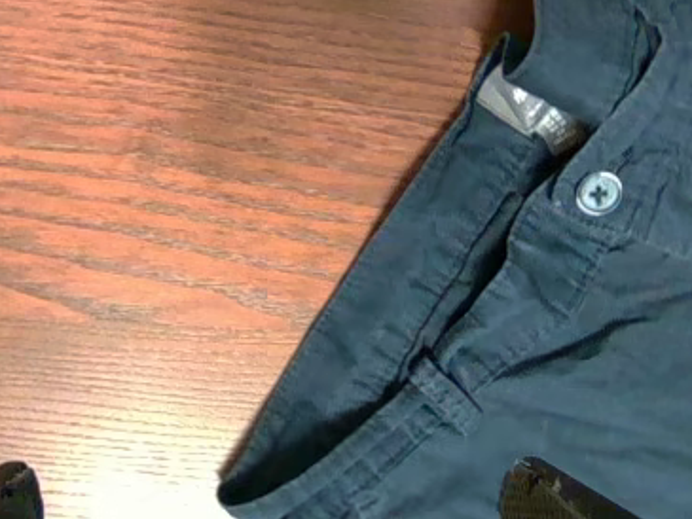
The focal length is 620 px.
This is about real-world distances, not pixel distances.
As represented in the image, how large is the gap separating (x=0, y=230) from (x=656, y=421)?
0.988ft

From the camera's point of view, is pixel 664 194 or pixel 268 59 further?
pixel 664 194

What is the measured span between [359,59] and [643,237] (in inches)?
5.86

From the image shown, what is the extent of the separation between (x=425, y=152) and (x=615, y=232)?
91 mm

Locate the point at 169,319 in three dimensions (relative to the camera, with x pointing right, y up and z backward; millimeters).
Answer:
(-75, -25, -255)

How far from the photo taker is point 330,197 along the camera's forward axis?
0.267 meters

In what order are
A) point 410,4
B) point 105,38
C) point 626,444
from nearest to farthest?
point 105,38 < point 410,4 < point 626,444

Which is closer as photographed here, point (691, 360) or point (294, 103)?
point (294, 103)

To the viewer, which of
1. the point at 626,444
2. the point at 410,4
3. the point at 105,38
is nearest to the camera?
the point at 105,38

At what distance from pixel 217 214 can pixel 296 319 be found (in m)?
0.056

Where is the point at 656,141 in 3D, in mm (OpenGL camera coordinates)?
(136, 52, -290)

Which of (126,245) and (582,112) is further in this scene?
(582,112)

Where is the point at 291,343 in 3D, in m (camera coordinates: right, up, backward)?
(-0.024, -0.036, -0.264)

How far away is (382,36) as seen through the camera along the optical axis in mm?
270

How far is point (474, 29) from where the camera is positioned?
0.277 metres

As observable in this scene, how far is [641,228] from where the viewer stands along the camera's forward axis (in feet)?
0.950

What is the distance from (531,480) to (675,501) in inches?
10.02

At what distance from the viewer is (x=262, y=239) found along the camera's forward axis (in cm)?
26.1

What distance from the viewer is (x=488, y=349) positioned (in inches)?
10.86

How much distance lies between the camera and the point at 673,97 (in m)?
0.288

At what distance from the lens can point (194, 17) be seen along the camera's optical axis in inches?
10.04

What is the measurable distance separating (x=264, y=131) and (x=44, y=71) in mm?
95

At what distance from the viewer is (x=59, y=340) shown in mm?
246
